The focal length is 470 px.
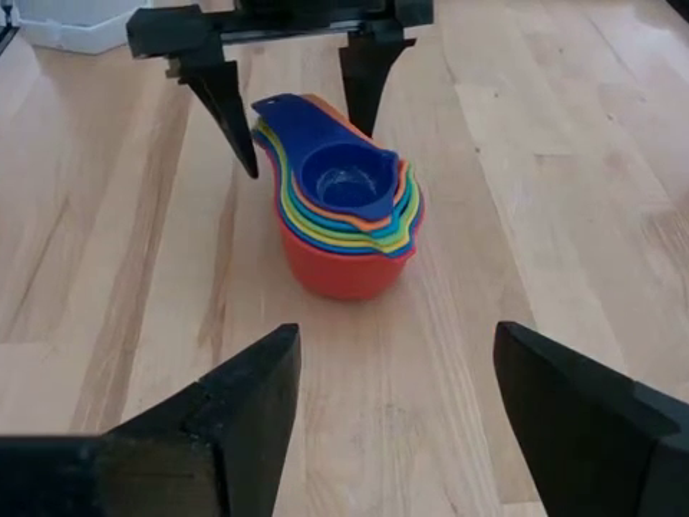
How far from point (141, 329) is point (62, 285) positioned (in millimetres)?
62

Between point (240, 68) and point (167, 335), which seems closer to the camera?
point (167, 335)

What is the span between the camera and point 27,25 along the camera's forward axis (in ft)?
1.405

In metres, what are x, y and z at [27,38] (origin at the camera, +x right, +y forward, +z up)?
(-0.296, 0.438, 0.206)

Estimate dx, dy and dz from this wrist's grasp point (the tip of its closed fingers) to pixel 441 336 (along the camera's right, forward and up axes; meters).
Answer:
(0.044, 0.163, -0.026)

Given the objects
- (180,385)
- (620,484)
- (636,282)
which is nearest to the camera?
(620,484)

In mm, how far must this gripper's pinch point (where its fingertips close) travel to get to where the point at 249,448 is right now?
48

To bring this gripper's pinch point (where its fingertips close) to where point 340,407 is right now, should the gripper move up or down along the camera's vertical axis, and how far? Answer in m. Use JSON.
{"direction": "down", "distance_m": 0.058}

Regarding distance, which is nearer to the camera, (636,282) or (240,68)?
(636,282)

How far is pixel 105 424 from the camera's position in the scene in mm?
235

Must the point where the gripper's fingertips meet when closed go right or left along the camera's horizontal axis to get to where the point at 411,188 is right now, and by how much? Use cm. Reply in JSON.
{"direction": "right", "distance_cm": 2.5}

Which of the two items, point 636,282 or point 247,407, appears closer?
point 247,407

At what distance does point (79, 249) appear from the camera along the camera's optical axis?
0.300 metres

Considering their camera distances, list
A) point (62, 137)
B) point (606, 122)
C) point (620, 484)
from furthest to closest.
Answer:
1. point (606, 122)
2. point (62, 137)
3. point (620, 484)

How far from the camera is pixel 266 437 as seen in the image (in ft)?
0.256

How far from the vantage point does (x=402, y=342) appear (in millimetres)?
268

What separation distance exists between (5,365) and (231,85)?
19.5 centimetres

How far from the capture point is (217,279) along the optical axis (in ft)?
0.950

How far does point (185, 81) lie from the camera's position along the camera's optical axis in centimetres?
26.6

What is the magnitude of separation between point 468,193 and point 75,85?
347 millimetres

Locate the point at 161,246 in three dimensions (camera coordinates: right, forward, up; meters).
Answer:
(-0.119, 0.304, 0.008)

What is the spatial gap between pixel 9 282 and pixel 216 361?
142 mm

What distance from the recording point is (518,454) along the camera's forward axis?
232 mm

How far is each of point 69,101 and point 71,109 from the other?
0.012 m

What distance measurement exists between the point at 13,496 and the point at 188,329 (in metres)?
0.242

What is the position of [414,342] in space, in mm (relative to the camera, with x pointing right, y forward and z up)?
(40, 268, -49)

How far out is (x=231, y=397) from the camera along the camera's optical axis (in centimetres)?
6.8
